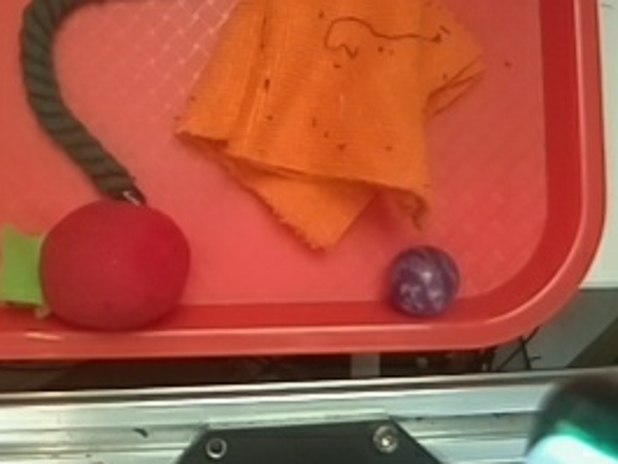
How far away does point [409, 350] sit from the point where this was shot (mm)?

It's roughly 295 mm from the lens.

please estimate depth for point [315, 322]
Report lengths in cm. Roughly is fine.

Looks like 29 cm.

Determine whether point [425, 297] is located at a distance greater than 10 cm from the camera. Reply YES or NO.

YES

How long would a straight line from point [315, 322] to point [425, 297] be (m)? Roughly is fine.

Somewhere around 0.04 m.

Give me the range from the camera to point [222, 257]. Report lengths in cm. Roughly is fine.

Looks like 30 cm.

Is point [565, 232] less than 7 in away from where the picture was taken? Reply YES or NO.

NO

